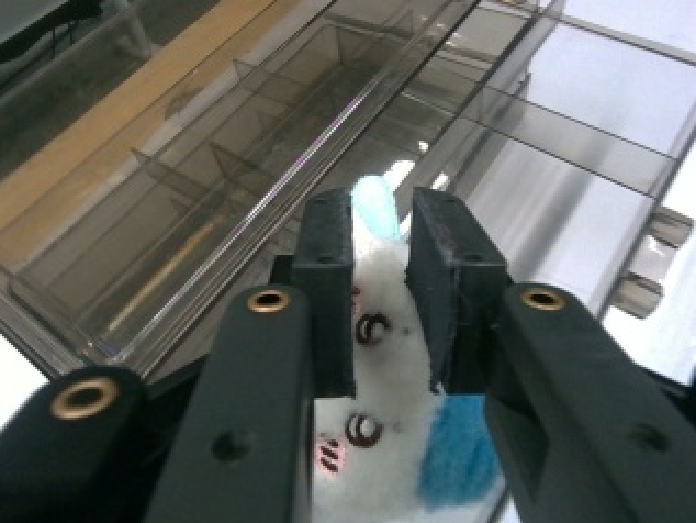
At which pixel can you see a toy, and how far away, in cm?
[380, 436], 8.6 cm

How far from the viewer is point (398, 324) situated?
9.4 cm

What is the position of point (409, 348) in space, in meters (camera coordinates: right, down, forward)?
(0.012, 0.017, 0.092)

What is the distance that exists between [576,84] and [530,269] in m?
0.137

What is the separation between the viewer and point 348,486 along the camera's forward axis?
86 millimetres

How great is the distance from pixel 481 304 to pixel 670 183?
214 mm

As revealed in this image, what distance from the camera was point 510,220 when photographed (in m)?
0.236

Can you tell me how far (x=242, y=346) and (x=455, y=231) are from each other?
0.156 ft

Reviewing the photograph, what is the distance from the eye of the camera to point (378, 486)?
3.46 inches

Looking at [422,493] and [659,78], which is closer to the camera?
[422,493]

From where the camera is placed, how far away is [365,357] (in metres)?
0.092

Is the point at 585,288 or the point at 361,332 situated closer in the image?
the point at 361,332

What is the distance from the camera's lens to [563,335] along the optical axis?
0.070 metres

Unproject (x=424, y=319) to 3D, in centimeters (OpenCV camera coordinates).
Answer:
(1.5, 1.1, 9.3)

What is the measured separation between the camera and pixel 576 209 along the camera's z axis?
0.771ft

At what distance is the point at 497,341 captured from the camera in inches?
3.17

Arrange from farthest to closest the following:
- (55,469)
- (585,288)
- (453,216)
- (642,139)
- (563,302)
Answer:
(642,139) → (585,288) → (453,216) → (563,302) → (55,469)

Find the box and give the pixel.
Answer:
(220, 163)
